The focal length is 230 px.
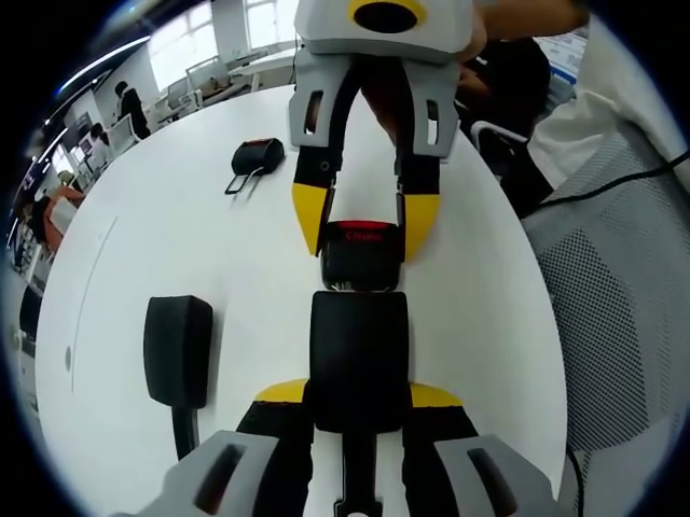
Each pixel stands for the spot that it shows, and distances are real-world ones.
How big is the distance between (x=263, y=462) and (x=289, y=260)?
13.9 cm

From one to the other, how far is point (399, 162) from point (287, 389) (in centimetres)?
13.4

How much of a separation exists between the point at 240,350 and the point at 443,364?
0.132m

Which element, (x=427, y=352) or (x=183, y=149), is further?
(x=183, y=149)

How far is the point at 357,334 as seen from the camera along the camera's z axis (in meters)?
0.105

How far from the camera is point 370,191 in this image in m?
0.201

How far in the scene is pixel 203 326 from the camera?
12.5 centimetres

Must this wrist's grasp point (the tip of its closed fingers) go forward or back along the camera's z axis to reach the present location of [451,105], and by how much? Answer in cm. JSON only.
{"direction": "back", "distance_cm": 2.2}

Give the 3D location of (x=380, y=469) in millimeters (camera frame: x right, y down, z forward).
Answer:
(15, 115, 100)

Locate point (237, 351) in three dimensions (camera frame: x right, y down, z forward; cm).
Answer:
(-7.8, 5.0, 13.2)

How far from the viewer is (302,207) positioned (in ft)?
0.431

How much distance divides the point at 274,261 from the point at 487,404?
185 millimetres

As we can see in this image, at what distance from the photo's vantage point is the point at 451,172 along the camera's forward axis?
0.222 m

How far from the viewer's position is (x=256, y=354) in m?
0.132

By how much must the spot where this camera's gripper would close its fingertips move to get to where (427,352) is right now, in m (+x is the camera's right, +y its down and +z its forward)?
(0.043, -0.010, 0.019)

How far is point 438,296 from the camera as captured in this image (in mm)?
153

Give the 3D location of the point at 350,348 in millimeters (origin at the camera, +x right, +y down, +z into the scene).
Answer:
(-2, 34, 103)

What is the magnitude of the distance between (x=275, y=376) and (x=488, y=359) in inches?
5.59

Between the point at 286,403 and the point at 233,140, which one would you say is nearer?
the point at 286,403

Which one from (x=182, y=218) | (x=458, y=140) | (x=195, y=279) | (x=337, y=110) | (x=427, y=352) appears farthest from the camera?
(x=458, y=140)

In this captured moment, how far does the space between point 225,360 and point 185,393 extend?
38 mm

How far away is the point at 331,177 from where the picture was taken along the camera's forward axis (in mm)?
125

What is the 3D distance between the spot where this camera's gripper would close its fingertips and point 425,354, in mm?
46

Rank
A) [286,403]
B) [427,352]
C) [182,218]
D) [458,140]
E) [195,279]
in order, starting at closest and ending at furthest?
1. [286,403]
2. [427,352]
3. [195,279]
4. [182,218]
5. [458,140]

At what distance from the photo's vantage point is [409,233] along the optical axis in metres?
0.135

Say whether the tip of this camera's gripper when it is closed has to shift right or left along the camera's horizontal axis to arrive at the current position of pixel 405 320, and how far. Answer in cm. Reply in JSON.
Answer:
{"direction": "right", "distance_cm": 2.2}

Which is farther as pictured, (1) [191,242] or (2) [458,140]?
(2) [458,140]
